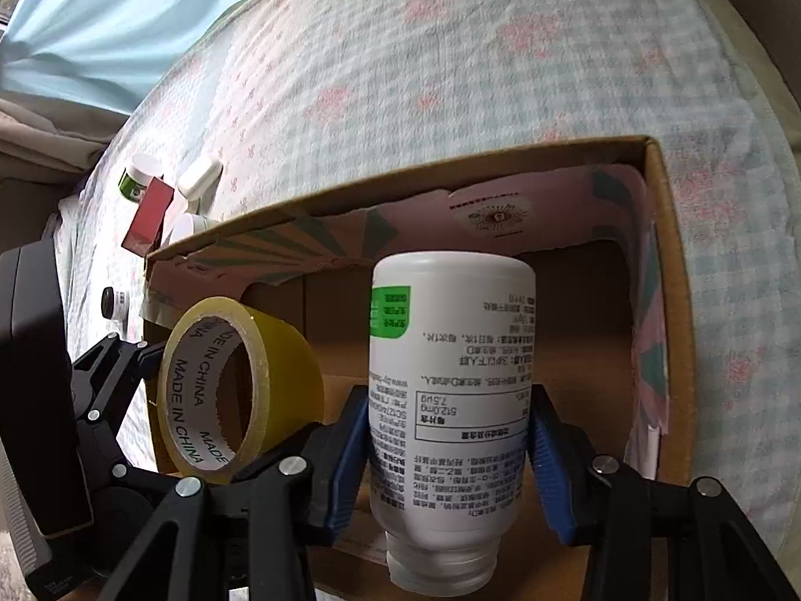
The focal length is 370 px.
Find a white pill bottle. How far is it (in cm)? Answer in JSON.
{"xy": [451, 373], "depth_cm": 8.8}
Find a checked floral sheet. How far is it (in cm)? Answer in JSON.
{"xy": [445, 33], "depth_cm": 23.6}
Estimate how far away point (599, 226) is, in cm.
15.2
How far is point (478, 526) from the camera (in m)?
0.09
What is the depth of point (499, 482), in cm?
9.0
